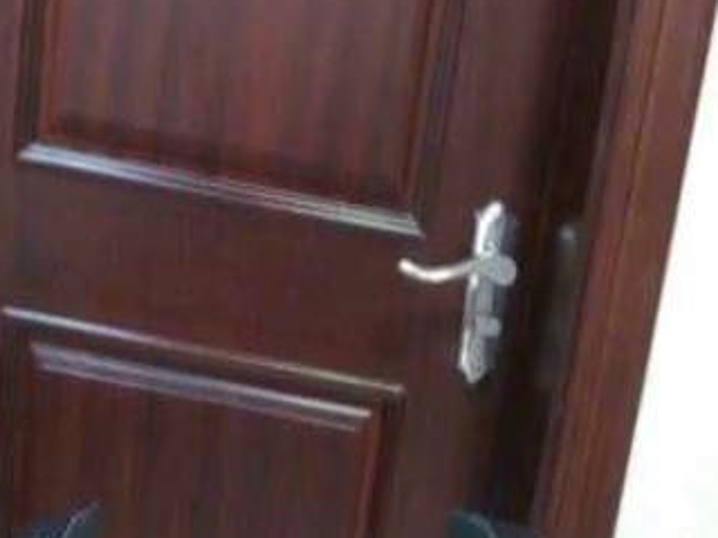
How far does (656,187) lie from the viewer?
0.686 meters

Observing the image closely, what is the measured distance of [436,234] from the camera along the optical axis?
783 mm

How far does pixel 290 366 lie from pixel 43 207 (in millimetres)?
290

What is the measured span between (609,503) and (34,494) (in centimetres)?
58.5

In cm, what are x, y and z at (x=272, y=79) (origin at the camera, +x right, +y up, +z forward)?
(-9.0, 14.5, 74.4)

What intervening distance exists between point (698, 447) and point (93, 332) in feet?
1.979

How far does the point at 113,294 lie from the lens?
2.447 feet

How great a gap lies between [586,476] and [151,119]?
0.493 metres

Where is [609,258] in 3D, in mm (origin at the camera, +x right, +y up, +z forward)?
(217, 6, 694)

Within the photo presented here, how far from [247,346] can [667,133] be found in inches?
16.47

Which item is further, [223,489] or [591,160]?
[223,489]

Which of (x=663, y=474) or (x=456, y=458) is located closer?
(x=663, y=474)

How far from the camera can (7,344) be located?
73.6 centimetres

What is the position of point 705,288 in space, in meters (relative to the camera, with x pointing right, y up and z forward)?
(0.311, -0.014, 0.728)

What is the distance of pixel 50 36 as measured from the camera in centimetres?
70.7

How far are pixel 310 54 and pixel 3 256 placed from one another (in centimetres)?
35.9

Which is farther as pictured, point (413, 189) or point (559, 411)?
point (413, 189)

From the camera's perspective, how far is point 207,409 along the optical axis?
774 mm

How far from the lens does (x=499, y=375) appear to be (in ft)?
2.636

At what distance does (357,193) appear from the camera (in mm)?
769

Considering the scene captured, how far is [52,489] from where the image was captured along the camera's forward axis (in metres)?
0.762
